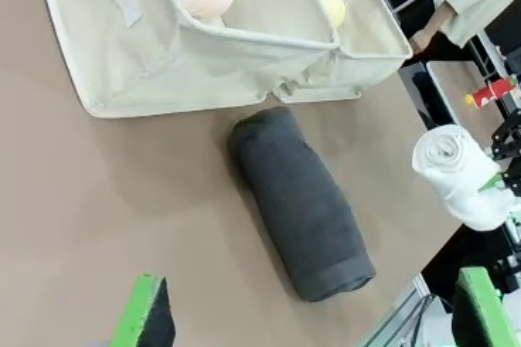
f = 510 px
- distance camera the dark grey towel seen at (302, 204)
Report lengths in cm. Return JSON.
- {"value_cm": 50.8}
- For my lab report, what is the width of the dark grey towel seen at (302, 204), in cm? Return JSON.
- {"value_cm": 8.3}
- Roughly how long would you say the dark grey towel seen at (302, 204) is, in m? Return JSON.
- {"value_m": 0.198}
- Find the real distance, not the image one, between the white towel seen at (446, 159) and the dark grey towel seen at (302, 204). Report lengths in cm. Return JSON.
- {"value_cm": 21.5}
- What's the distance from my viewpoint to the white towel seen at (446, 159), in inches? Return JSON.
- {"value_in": 24.4}
